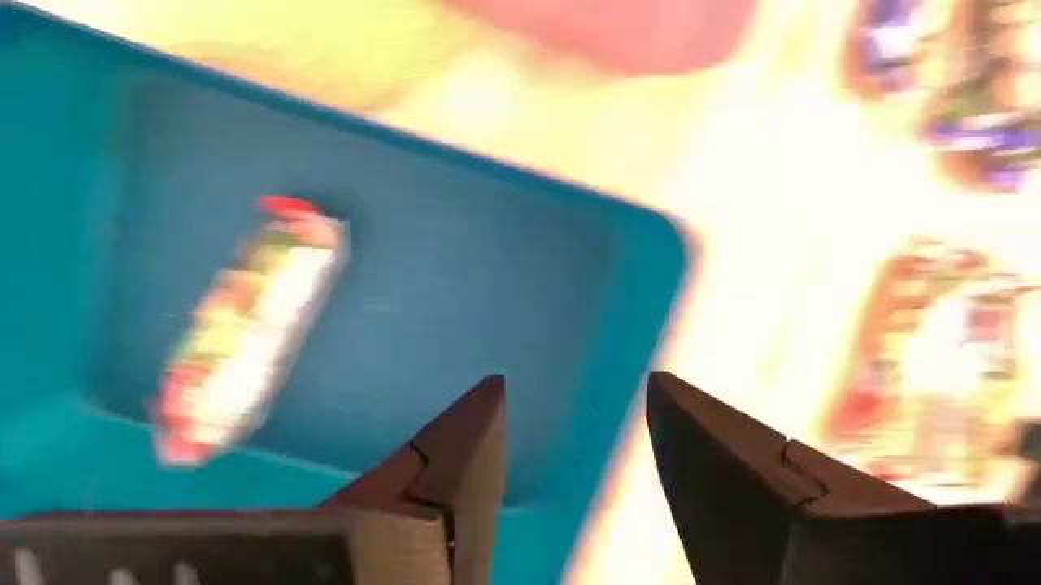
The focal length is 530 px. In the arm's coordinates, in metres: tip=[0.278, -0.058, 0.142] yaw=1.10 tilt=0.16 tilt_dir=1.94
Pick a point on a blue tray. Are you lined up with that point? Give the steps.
Blue tray: at (487, 244)
Where the gripper would land: (512, 268)
Error right in the image ≈ -0.012 m
Error up in the image ≈ 0.012 m
Image right, in the arm's axes = (cos(yaw), sin(yaw)) = (cos(1.10), sin(1.10)) = (0.454, 0.891)
Image up, in the arm's axes = (-sin(yaw), cos(yaw)) = (-0.891, 0.454)
Move = error right · image right + error up · image up = -0.012 · (0.454, 0.891) + 0.012 · (-0.891, 0.454) = (-0.016, -0.005) m
New position = tip + move = (0.278, -0.058) + (-0.016, -0.005) = (0.262, -0.063) m
Distance to move = √((-0.016)² + (-0.005)²) = 0.017 m
Lined up (within 0.02 m)? 0.017 < 0.02, so yes
